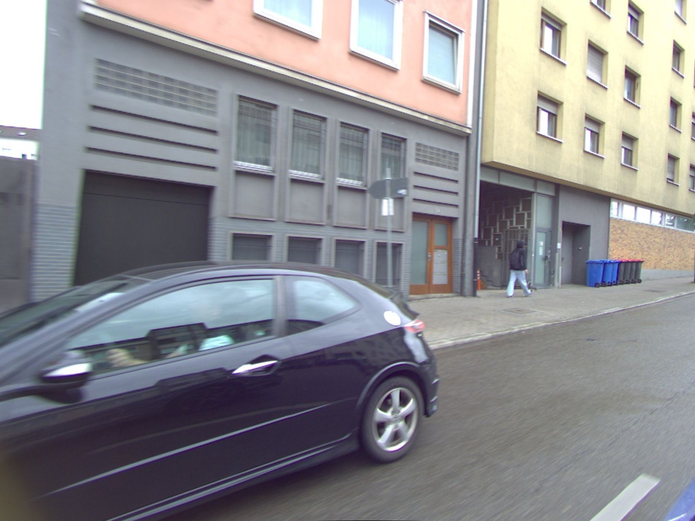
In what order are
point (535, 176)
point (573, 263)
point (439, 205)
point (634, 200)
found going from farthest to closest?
point (634, 200), point (573, 263), point (535, 176), point (439, 205)

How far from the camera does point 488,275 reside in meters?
17.1

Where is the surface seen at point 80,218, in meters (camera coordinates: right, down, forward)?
(-4.64, -0.71, 7.77)

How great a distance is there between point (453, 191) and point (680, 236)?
1825cm

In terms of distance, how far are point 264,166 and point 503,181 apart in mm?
8504

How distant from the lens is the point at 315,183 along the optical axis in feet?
33.0

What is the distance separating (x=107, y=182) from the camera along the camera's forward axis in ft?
26.2

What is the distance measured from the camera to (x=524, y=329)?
338 inches

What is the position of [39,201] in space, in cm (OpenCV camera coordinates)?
(-492, -91, 717)

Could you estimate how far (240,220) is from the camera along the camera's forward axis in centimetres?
908

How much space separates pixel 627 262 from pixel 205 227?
17.5 metres

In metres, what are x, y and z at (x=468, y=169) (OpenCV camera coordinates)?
(3.67, -2.63, 12.79)

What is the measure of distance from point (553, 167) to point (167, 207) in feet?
41.2

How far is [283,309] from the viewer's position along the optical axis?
4.14 metres

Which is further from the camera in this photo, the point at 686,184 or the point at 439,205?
the point at 686,184

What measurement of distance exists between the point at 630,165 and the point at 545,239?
20.5 ft

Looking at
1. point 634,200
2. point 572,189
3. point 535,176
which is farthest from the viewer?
point 634,200

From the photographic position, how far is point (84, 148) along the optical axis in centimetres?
749

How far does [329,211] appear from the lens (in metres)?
10.2

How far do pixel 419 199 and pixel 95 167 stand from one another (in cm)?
763

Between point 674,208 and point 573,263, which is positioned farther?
point 674,208

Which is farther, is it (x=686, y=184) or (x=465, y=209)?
(x=686, y=184)

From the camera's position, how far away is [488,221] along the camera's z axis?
17.1 metres
